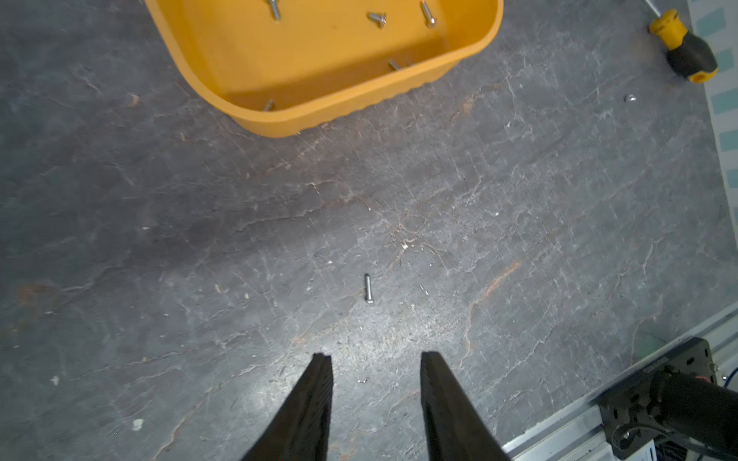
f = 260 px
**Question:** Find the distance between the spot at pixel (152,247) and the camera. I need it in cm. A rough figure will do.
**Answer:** 19 cm, roughly.

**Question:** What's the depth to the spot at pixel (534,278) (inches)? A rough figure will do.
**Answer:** Looks like 11 in.

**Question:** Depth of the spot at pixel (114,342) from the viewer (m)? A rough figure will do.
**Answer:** 0.18 m, roughly.

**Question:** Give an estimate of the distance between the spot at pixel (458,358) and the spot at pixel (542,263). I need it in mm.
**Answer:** About 139 mm, straight-line.

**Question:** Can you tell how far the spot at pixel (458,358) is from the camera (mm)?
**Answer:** 256 mm.

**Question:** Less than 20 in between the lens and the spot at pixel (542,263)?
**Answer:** Yes

